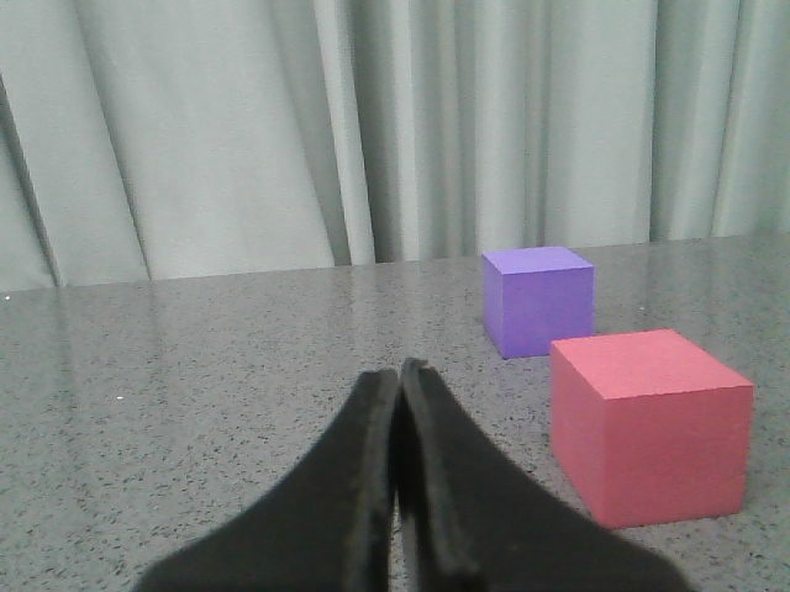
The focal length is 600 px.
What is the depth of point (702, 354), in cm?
26.2
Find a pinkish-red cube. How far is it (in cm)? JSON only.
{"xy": [651, 416], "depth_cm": 23.5}
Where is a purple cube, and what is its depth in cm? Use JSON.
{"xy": [538, 290], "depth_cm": 39.5}
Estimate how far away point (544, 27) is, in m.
0.642
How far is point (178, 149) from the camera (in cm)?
63.1
